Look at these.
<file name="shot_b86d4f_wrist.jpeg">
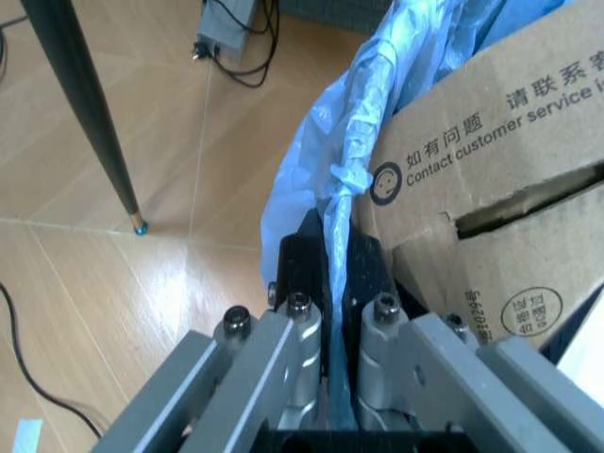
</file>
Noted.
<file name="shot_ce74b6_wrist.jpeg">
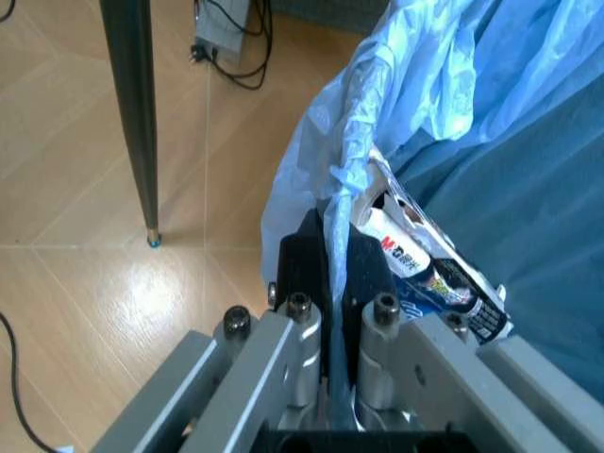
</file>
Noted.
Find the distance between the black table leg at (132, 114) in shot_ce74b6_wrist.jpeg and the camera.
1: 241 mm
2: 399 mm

2

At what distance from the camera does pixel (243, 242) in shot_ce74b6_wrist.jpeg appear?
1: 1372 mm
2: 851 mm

2

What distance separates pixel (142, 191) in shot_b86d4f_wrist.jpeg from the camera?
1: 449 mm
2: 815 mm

2

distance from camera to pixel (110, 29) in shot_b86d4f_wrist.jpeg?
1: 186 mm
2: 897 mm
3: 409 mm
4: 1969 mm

2

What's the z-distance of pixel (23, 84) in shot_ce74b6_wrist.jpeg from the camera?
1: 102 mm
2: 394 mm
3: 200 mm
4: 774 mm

4

